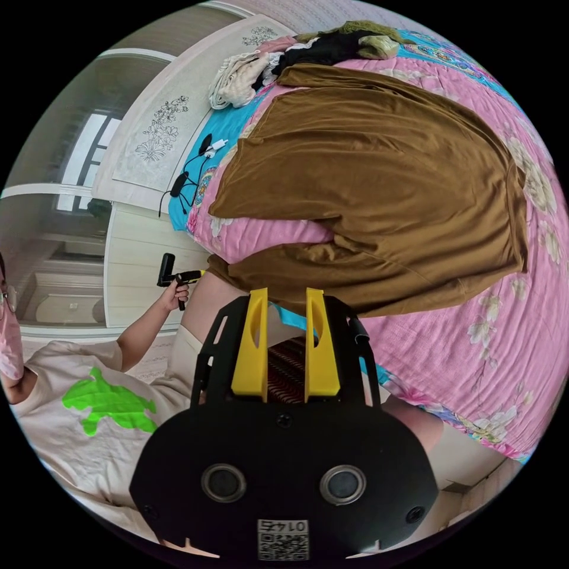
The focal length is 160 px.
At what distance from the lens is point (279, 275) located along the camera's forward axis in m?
0.33

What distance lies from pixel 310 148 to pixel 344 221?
0.20 m

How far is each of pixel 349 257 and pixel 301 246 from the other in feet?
0.31

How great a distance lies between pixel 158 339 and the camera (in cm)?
124.3

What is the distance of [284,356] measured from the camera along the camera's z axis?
0.70 meters

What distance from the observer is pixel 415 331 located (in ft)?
0.62

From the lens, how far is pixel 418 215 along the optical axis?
0.18 metres

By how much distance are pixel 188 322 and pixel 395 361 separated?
518 millimetres

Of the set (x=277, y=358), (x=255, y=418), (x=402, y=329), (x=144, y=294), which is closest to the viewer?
(x=255, y=418)

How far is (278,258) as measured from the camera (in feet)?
1.08

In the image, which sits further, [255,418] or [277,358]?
[277,358]

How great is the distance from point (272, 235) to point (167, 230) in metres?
1.18

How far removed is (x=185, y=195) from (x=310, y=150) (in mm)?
712

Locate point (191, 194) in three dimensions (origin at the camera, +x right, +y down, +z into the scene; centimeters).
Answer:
(-43.9, -46.0, 64.0)

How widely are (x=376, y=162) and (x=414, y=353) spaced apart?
31.0cm

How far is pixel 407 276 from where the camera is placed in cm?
19.3

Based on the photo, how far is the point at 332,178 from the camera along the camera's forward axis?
0.808 ft

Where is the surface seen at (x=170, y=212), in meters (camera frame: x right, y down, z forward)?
(-0.698, -0.481, 0.812)

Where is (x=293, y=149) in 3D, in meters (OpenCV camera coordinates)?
(0.022, -0.313, 0.288)

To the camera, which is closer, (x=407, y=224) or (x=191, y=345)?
(x=407, y=224)

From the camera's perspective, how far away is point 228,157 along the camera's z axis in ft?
1.51

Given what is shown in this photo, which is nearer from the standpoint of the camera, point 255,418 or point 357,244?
point 255,418

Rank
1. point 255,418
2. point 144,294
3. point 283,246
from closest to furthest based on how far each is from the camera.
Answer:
point 255,418, point 283,246, point 144,294
